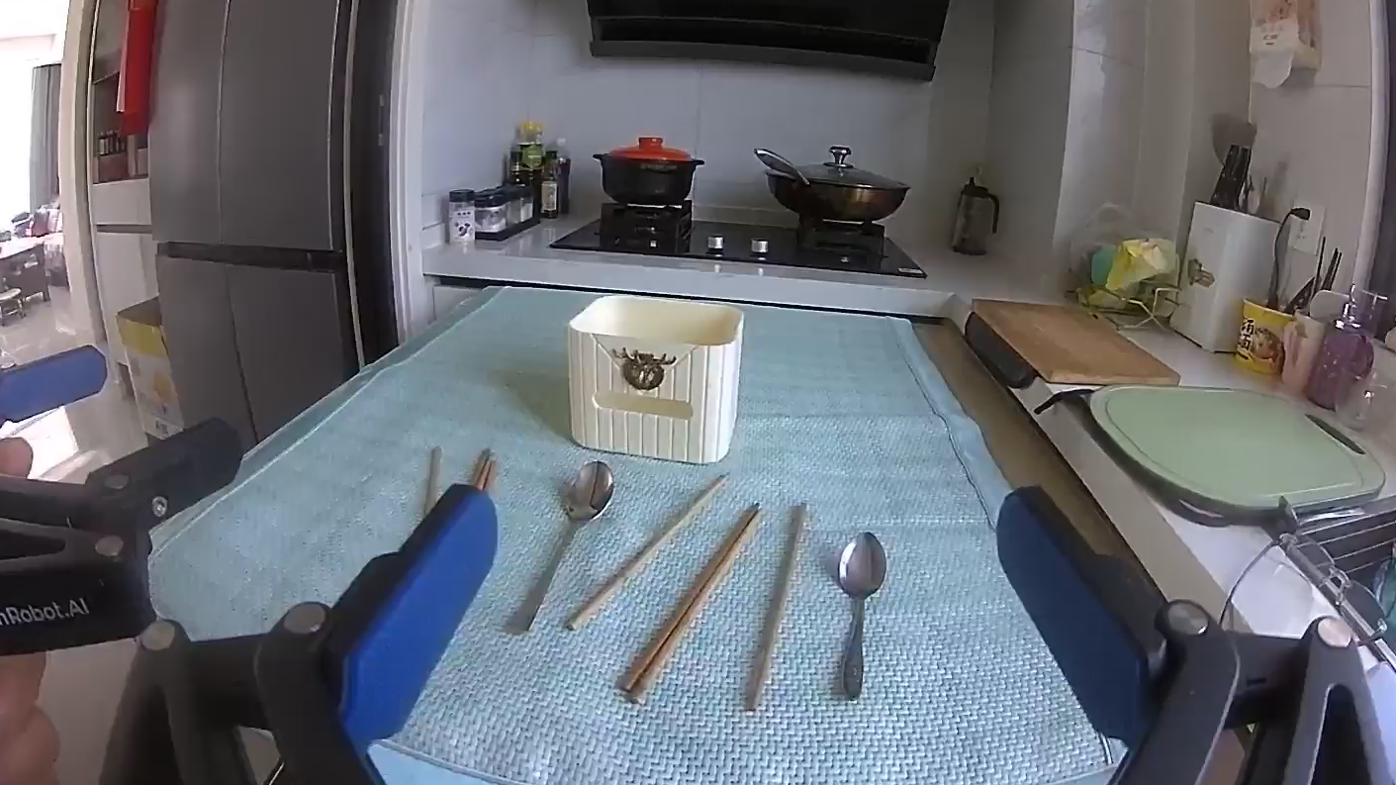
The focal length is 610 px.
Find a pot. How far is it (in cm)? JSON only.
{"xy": [833, 192], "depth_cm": 122.4}
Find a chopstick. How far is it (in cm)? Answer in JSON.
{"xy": [641, 558], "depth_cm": 43.6}
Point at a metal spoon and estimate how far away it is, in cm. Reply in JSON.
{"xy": [586, 496], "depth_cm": 49.2}
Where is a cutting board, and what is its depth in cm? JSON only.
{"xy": [1064, 343], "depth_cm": 76.4}
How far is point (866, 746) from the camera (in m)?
0.28
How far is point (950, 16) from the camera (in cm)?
146.4
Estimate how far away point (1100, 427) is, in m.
0.53
